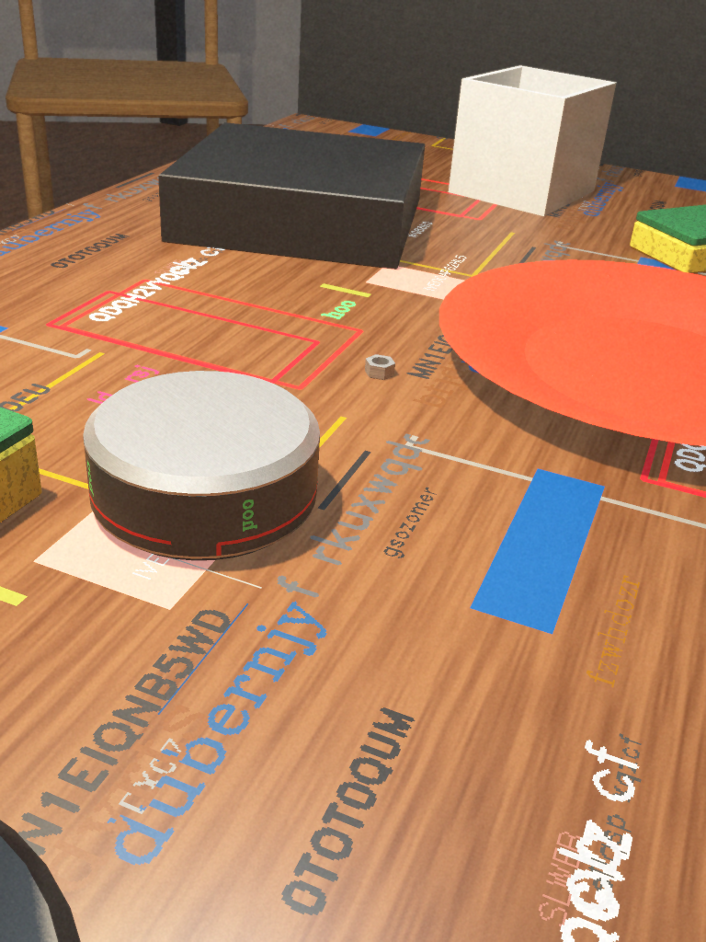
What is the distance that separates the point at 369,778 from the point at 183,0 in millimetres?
3555

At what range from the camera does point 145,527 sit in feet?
1.036

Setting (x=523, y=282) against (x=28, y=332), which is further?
(x=523, y=282)

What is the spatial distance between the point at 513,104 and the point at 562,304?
0.223 meters

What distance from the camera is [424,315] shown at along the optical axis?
0.522 metres

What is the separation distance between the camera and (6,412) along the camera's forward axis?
0.336m

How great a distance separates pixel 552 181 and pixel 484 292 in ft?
0.723

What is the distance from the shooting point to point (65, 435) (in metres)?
0.389

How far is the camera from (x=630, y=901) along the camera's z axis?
226mm

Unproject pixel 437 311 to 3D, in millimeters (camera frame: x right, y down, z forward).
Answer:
(48, -90, 528)

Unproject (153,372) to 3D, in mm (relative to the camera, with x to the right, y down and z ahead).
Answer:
(-95, -47, 443)

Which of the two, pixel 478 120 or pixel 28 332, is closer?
pixel 28 332

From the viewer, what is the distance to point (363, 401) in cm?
43.2

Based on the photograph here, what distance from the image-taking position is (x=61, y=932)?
176 mm

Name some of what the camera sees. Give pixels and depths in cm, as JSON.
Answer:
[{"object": "nut", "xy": [380, 367], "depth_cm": 44.8}, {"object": "box", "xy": [294, 194], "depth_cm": 56.4}]

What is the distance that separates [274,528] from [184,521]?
3.3cm

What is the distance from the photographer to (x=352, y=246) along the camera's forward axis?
575mm

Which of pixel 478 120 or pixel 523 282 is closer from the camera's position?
pixel 523 282
